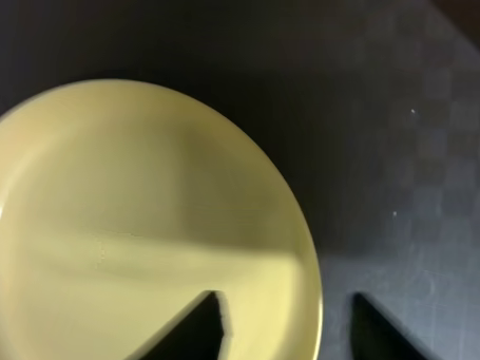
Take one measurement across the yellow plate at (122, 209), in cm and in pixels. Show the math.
True span ~ 13.5 cm
Edge pixels: (131, 81), (131, 353)
Span in the image = 353 - 81 = 272 px
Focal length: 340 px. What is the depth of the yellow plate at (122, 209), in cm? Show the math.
Depth = focal length * true span / span in the image = 340 * 13.5 / 272 = 16.9 cm
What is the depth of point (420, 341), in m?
0.153
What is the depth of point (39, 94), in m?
0.176
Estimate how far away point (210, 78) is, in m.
0.162
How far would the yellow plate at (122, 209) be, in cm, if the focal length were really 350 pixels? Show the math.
Depth = focal length * true span / span in the image = 350 * 13.5 / 272 = 17.4 cm
